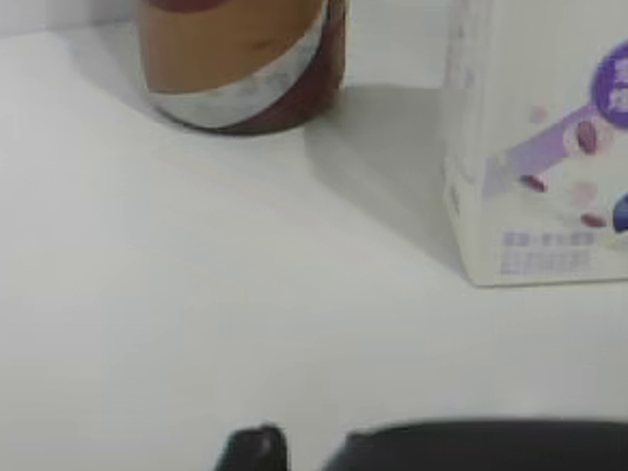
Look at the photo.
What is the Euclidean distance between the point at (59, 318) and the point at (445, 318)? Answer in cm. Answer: 8 centimeters
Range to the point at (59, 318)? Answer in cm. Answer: 21 centimeters
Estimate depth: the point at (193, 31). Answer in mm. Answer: 260 millimeters
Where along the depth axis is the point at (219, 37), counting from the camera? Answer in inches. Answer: 10 inches
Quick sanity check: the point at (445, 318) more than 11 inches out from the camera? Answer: no
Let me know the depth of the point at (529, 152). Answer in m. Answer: 0.21 meters
